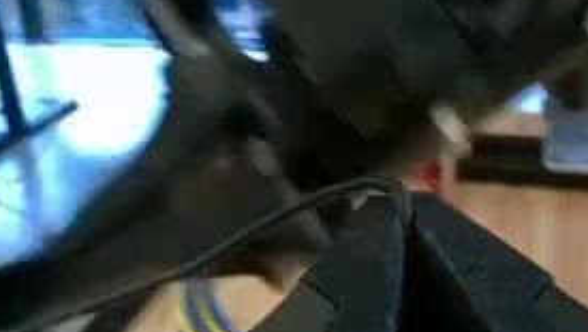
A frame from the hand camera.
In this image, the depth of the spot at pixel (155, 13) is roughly 242 millimetres.
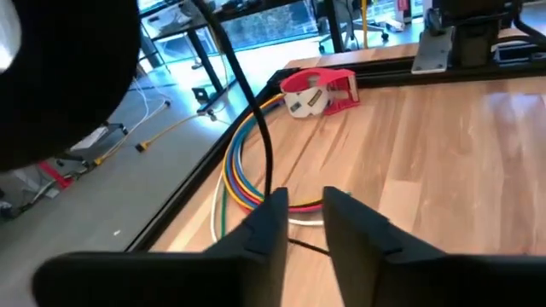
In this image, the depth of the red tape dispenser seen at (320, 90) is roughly 463 millimetres.
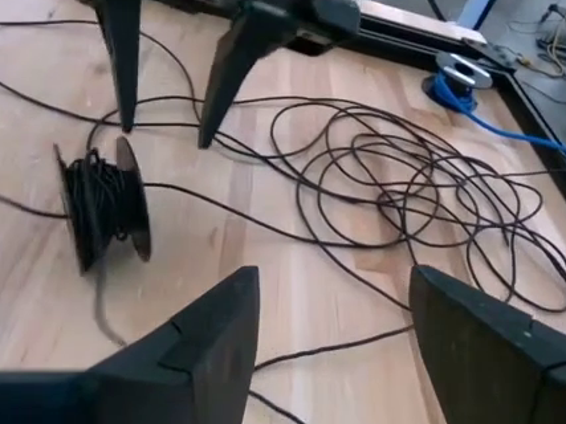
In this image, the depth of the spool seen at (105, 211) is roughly 212 millimetres.
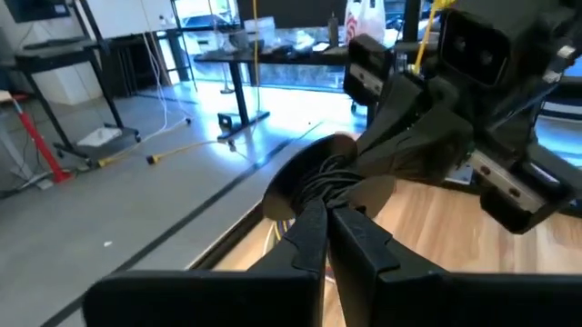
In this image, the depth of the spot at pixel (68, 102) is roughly 3710 millimetres.
